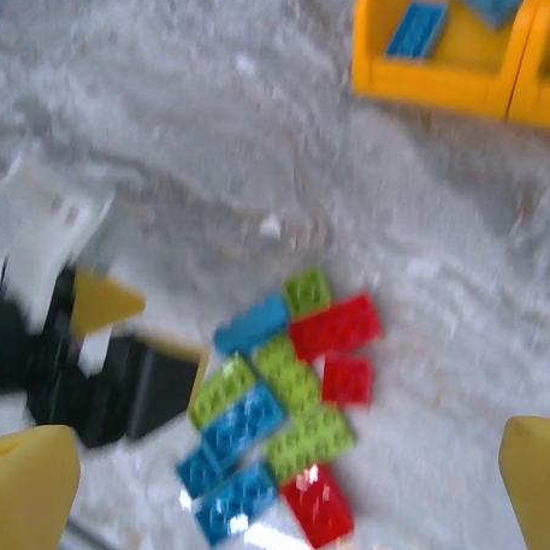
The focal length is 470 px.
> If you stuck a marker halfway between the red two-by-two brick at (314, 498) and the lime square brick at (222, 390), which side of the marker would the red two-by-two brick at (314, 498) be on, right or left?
Right
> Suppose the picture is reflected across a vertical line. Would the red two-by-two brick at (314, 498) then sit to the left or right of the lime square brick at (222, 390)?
Left
